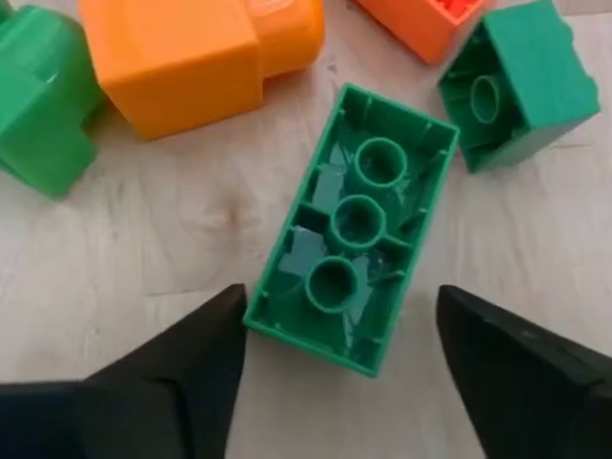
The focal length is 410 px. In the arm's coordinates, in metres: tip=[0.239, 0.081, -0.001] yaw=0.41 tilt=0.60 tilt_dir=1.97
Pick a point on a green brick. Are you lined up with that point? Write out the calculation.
Green brick: pixel (517, 87)
Spot straight below the gripper: (346, 302)
Gap right in the picture ≈ 0.039 m
Gap up in the picture ≈ 0.049 m
Picture right, in the arm's axes = (cos(yaw), sin(yaw)) = (cos(0.41), sin(0.41)) = (0.917, 0.399)
Picture up, in the arm's axes = (-sin(yaw), cos(yaw)) = (-0.399, 0.917)
Move = gap right × picture right + gap up × picture up = 0.039 × (0.917, 0.399) + 0.049 × (-0.399, 0.917) = (0.016, 0.060) m
Goal = tip + move = (0.239, 0.081) + (0.016, 0.060) = (0.255, 0.141) m
Length of the move = √(0.016² + 0.060²) = 0.062 m
Lined up (within 0.02 m)? 0.062 ≥ 0.02, so no
